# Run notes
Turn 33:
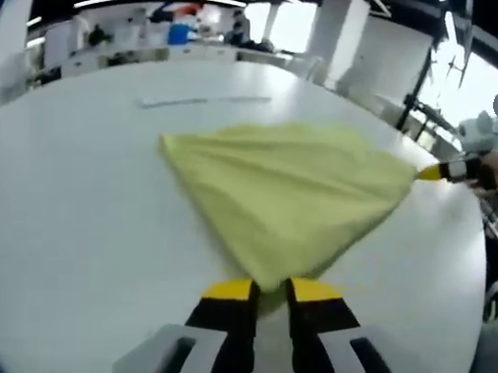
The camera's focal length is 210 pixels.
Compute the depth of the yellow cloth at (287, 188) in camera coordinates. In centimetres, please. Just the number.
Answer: 19.6
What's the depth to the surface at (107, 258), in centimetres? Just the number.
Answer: 11.3
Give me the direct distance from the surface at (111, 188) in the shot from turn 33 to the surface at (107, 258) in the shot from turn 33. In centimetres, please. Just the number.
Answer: 7.3
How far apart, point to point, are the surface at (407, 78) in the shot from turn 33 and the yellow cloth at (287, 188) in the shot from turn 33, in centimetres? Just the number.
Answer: 475.6
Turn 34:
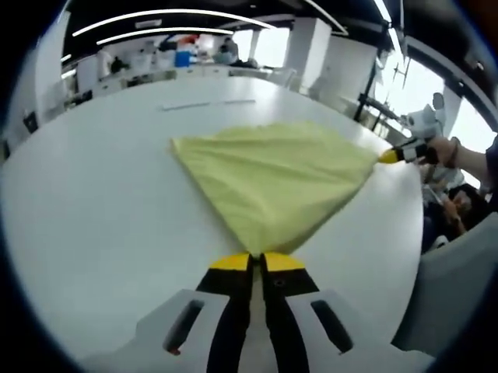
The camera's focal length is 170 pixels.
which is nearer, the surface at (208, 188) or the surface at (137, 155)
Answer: surface at (208, 188)
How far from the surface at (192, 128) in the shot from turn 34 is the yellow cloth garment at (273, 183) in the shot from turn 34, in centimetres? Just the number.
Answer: 18.9
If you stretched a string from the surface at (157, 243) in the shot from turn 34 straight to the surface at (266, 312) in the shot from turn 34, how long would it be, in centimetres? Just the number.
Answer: 10.1
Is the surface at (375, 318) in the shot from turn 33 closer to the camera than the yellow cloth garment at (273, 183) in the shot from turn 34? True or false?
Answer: True.
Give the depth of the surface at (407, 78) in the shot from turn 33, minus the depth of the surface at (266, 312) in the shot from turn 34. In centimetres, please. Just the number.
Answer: 284.7
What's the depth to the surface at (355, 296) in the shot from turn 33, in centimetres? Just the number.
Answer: 11.9
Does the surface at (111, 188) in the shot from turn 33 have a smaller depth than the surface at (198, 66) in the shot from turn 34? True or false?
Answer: True.
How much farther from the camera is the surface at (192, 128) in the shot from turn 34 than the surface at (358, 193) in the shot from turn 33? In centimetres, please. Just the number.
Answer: 6.1
